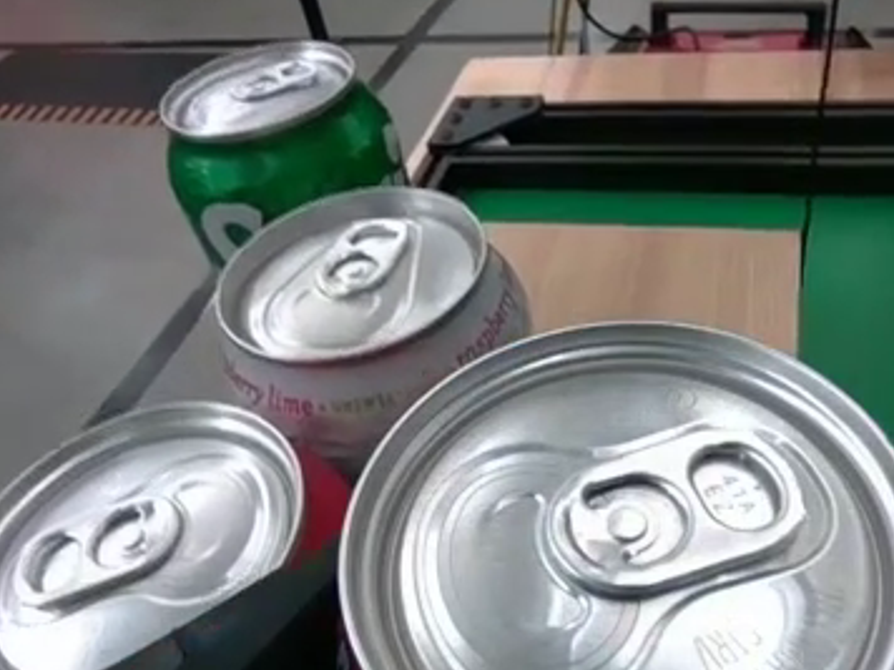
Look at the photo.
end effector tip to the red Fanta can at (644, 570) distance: 4.1 cm.
